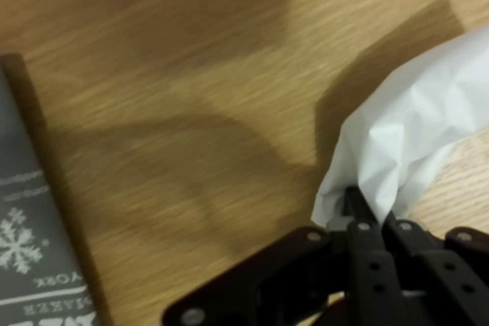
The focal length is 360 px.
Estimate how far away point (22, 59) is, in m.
0.156
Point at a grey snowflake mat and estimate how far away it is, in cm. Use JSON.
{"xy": [25, 230], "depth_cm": 15.3}
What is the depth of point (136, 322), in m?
0.185
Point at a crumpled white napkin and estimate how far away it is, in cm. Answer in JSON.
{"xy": [436, 101], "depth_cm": 12.8}
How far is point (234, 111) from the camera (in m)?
0.164
